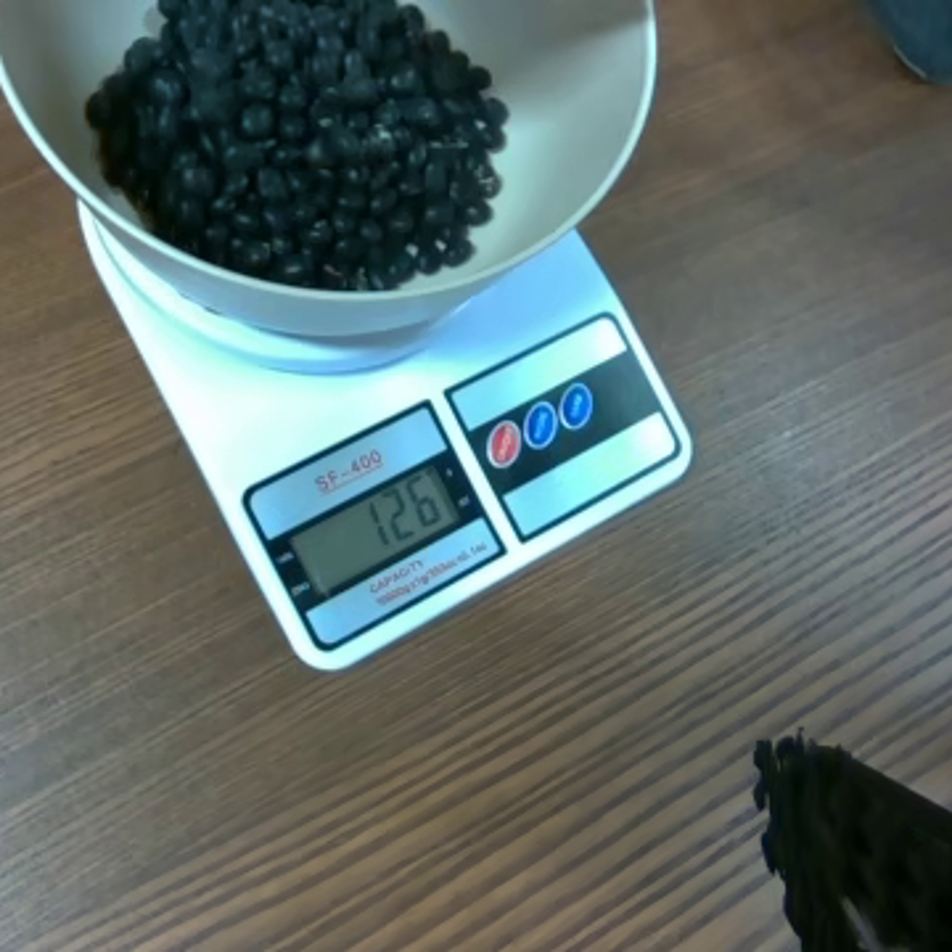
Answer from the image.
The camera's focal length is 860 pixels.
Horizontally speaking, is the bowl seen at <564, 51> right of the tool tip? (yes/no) Yes.
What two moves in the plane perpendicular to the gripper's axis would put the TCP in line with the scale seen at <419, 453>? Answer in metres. Right: 0.009 metres, then down: 0.042 metres.
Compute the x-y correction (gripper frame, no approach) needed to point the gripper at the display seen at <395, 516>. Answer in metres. Right: 0.002 metres, then down: 0.058 metres.
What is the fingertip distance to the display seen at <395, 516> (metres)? Approx. 0.178 metres.
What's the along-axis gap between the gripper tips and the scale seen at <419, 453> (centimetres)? Approx. 18.0 centimetres.
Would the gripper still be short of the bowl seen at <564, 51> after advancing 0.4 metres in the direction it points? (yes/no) No.
